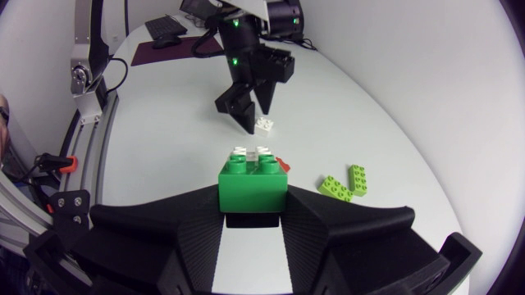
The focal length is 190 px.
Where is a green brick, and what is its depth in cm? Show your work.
Pixel: (252, 180)
Edge pixels: (218, 183), (286, 183)
Apparent size = 286 − 218 = 68 px
Physical size ≈ 3.2 cm
Depth = focal length × physical size / apparent size = 190 × 3.2 / 68 = 8.9 cm
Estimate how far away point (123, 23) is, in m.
1.695
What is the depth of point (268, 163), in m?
0.089
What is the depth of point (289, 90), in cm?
52.8
